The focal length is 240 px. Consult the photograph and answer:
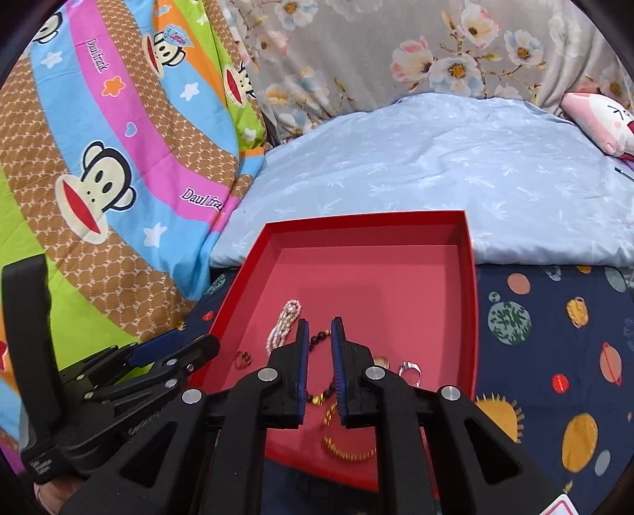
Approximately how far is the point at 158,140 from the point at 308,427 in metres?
0.671

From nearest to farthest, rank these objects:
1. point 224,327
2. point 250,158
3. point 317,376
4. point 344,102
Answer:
point 317,376 → point 224,327 → point 250,158 → point 344,102

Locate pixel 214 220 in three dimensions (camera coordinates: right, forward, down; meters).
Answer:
(-0.215, 0.469, -0.095)

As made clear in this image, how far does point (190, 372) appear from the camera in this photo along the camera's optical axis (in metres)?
0.133

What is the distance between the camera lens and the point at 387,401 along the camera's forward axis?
0.205 feet

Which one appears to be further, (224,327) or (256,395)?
(224,327)

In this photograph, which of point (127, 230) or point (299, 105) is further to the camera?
point (299, 105)

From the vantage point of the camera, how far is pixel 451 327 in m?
0.194

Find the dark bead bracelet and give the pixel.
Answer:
(319, 339)

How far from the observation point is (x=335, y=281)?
27.6 centimetres

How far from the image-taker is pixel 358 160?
51.6 centimetres

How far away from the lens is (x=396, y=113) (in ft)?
2.437

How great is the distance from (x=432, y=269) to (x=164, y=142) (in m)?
0.654

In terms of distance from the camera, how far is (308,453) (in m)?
0.165

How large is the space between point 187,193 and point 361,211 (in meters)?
0.409

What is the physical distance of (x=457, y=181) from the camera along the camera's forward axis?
339 mm

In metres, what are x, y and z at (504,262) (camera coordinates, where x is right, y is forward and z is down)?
(0.216, 0.225, -0.005)

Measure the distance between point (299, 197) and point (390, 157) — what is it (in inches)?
8.65
